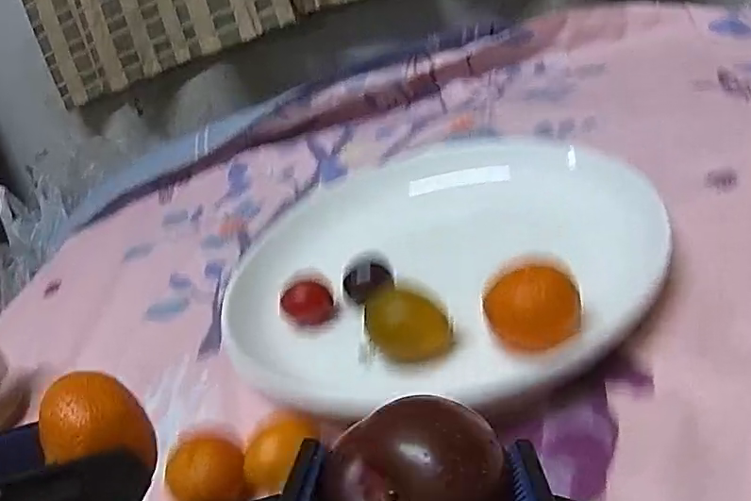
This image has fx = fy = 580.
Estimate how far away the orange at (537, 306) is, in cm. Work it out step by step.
Real size ≈ 4.4 cm
Opposite edges: (483, 306), (580, 306)
Size in pixels = 580 − 483 = 97 px
Depth = focal length × real size ÷ size in pixels = 580 × 4.4 ÷ 97 = 26.3 cm
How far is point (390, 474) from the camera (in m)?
0.10
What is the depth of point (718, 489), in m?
0.19
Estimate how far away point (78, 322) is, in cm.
44.5
